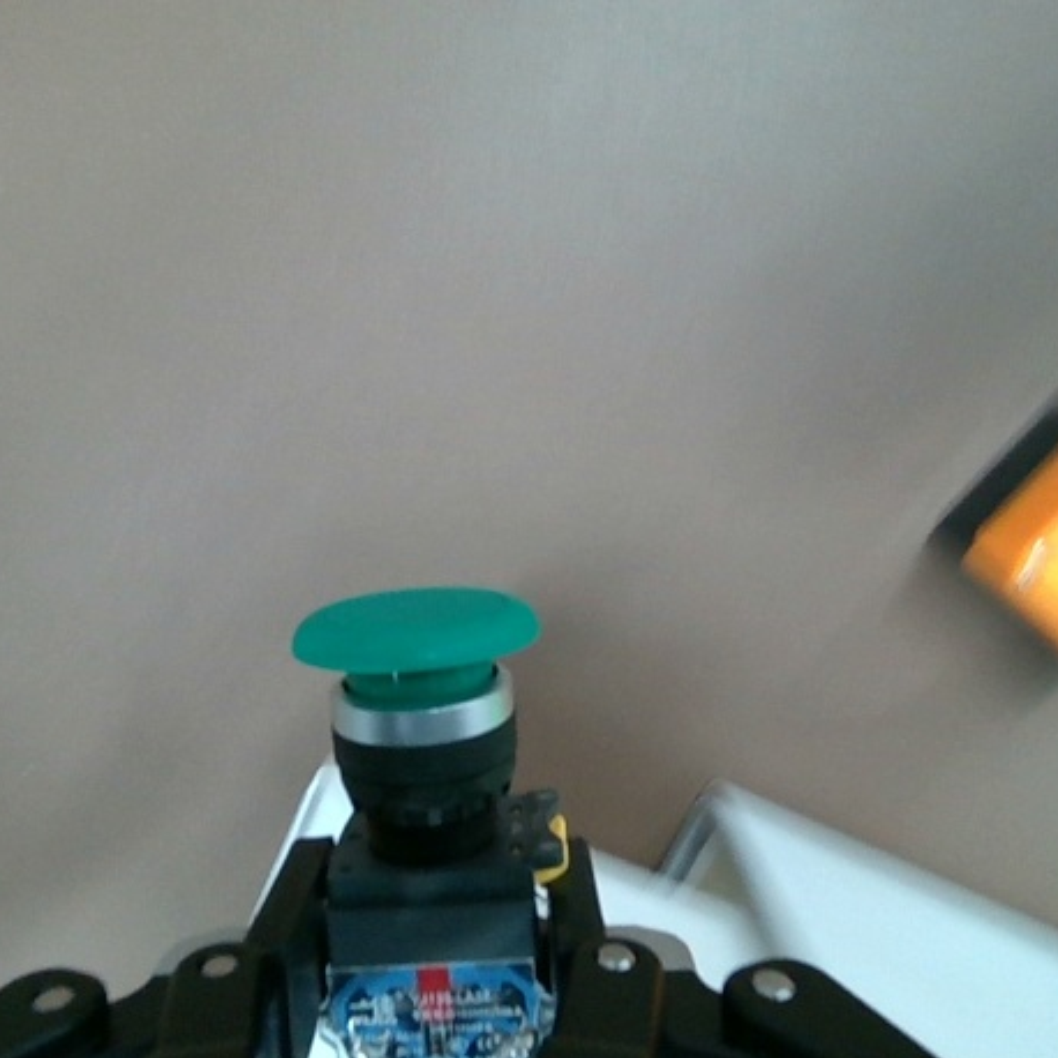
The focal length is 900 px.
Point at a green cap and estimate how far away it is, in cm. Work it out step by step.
Location: (416, 631)
Edges: (296, 656), (532, 641)
Size in the image = √((532 - 296)² + (656 - 641)²) = 236 px
Physical size ≈ 3.6 cm
Distance = focal length × physical size / size in the image = 900 × 3.6 / 236 = 13.7 cm
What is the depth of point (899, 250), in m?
0.328
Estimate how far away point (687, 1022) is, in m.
0.109
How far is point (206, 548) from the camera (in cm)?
36.5
